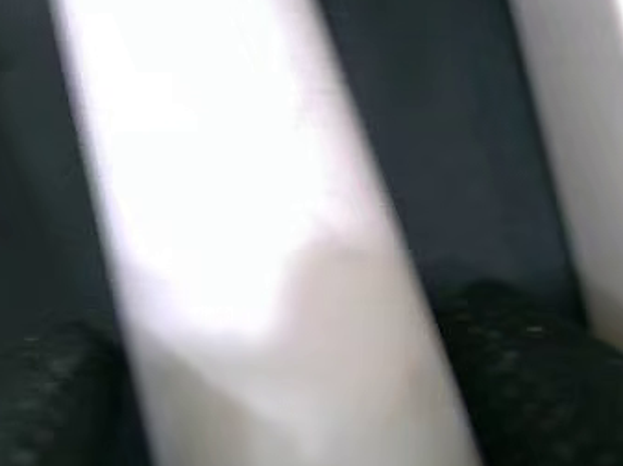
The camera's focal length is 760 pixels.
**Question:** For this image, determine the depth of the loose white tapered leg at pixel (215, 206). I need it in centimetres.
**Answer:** 9 cm.

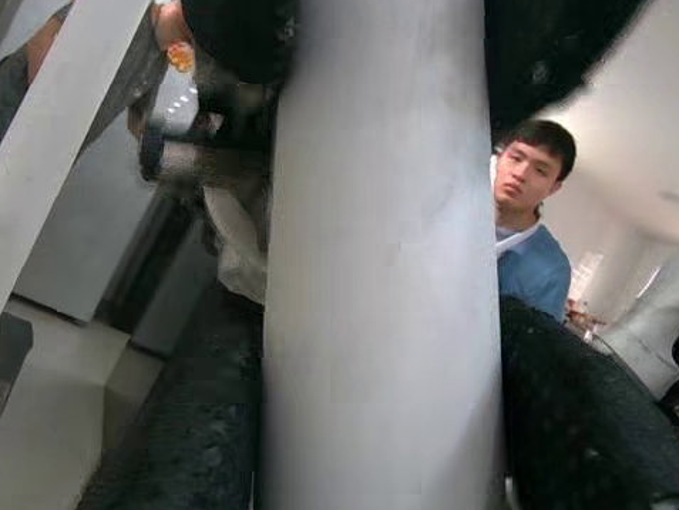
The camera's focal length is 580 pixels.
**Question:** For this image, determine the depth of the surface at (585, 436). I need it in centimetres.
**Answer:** 6 cm.

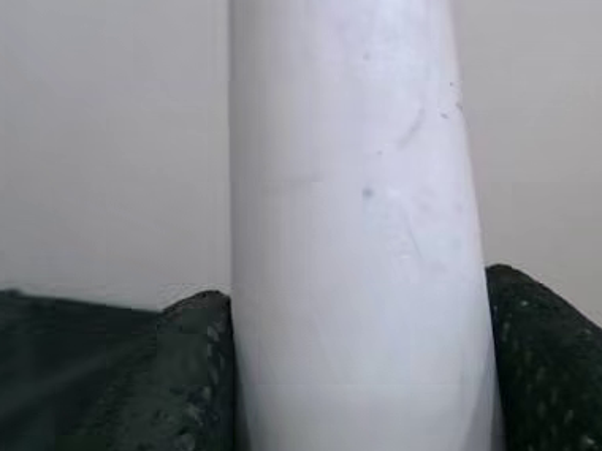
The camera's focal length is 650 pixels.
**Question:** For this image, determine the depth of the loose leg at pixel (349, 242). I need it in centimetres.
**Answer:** 8 cm.

